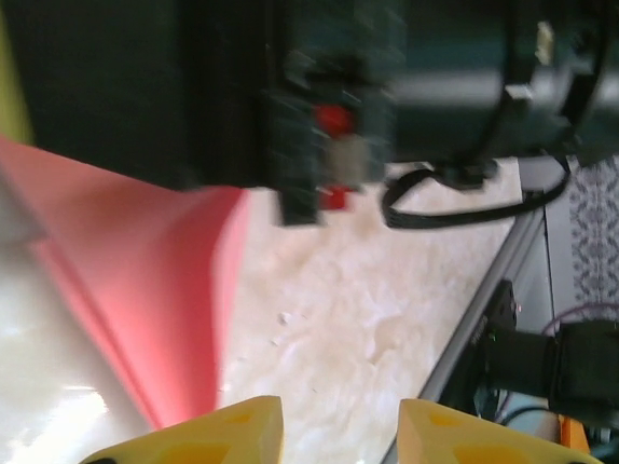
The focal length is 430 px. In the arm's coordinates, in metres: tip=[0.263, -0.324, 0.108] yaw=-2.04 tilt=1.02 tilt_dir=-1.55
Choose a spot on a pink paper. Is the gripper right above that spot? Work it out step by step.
Pink paper: at (140, 281)
Where the gripper would land: (126, 353)
Gap right in the image ~ 0.007 m
Gap up in the image ~ 0.024 m
Image right, in the arm's axes = (cos(yaw), sin(yaw)) = (cos(-2.04), sin(-2.04)) = (-0.452, -0.892)
Image up, in the arm's axes = (-sin(yaw), cos(yaw)) = (0.892, -0.452)
Move = gap right * image right + gap up * image up = 0.007 * (-0.452, -0.892) + 0.024 * (0.892, -0.452) = (0.018, -0.017) m
Goal = tip + move = (0.263, -0.324) + (0.018, -0.017) = (0.281, -0.341) m
Length of the move = sqrt(0.018**2 + (-0.017)**2) = 0.025 m
Lined up (within 0.02 m)? 0.025 >= 0.02, so no
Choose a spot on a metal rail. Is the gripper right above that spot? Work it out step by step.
Metal rail: at (445, 365)
Where the gripper would land: (126, 353)
Gap right in the image ~ 0.274 m
Gap up in the image ~ -0.066 m
Image right, in the arm's axes = (cos(yaw), sin(yaw)) = (cos(-2.04), sin(-2.04)) = (-0.452, -0.892)
Image up, in the arm's axes = (-sin(yaw), cos(yaw)) = (0.892, -0.452)
Move = gap right * image right + gap up * image up = 0.274 * (-0.452, -0.892) + (-0.066) * (0.892, -0.452) = (-0.183, -0.215) m
Goal = tip + move = (0.263, -0.324) + (-0.183, -0.215) = (0.080, -0.539) m
Length of the move = sqrt((-0.183)**2 + (-0.215)**2) = 0.282 m
Lined up (within 0.02 m)? 0.282 >= 0.02, so no
